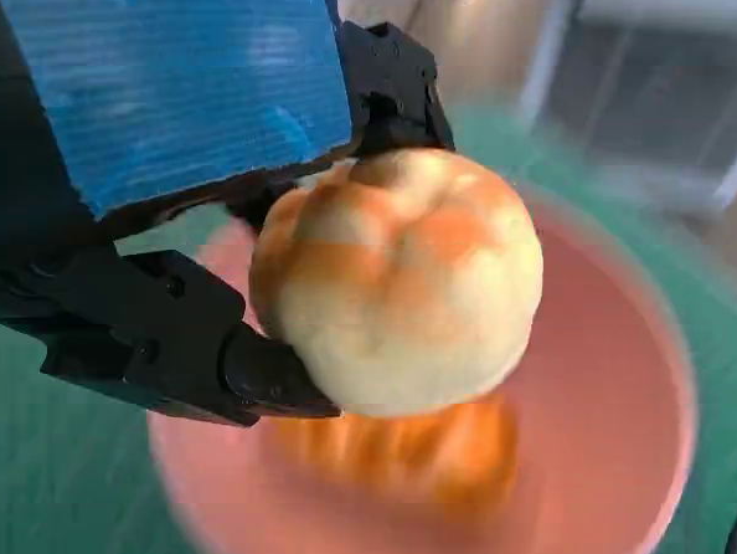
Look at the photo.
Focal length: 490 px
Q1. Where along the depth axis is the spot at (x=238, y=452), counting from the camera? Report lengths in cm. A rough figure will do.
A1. About 20 cm from the camera.

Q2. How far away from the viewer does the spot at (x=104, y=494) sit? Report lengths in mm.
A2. It's about 229 mm away.

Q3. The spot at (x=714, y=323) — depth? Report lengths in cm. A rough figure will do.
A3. Roughly 31 cm from the viewpoint.

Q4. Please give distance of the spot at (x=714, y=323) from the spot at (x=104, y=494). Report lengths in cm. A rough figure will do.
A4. Roughly 36 cm in a straight line.

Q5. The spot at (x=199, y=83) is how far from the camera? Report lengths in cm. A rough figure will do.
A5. It's roughly 6 cm from the lens.

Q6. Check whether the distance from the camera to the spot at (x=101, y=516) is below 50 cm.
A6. yes

